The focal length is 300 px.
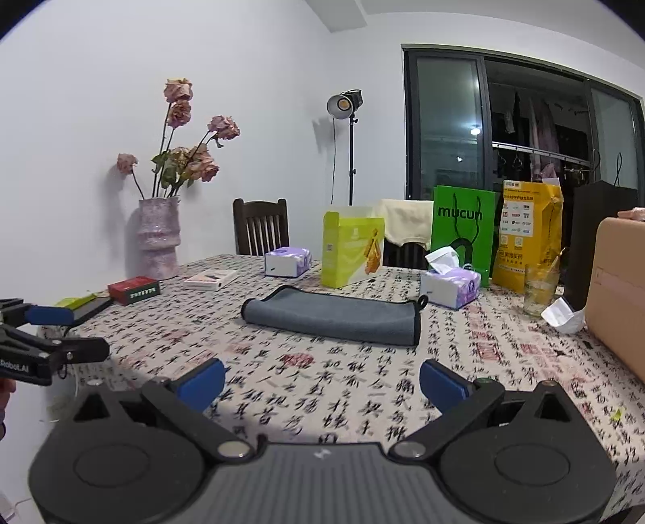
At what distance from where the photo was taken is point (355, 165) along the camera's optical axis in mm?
2108

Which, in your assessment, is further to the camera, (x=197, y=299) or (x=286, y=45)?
(x=286, y=45)

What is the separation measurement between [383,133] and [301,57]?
85.0 centimetres

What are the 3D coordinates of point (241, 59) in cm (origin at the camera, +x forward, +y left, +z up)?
(105.0, 38.6, 107.5)

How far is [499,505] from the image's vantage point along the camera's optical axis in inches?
1.35

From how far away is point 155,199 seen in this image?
71.2 cm

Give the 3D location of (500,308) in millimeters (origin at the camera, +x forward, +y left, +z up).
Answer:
(591, -395, -41)

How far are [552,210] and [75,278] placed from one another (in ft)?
4.231

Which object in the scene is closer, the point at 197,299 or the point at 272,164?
the point at 197,299

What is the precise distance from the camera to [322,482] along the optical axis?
4.6 cm

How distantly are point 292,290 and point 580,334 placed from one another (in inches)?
24.62

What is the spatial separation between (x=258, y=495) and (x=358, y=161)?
2.307m

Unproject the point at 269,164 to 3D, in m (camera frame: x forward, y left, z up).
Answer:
(1.453, 0.288, 0.655)

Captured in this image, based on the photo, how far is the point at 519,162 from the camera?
8.060 feet

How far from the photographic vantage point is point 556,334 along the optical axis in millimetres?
441

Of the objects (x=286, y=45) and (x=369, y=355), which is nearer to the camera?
(x=369, y=355)

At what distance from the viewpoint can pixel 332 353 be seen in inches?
16.23

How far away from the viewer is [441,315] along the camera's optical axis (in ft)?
1.832

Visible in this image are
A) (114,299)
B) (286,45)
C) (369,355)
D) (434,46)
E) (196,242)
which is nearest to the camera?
(369,355)

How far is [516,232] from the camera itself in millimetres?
682

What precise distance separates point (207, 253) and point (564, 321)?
1179 mm

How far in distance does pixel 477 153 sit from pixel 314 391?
2.333 m

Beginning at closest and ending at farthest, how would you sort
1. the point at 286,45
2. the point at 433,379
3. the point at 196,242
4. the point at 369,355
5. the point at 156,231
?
the point at 433,379, the point at 369,355, the point at 156,231, the point at 196,242, the point at 286,45
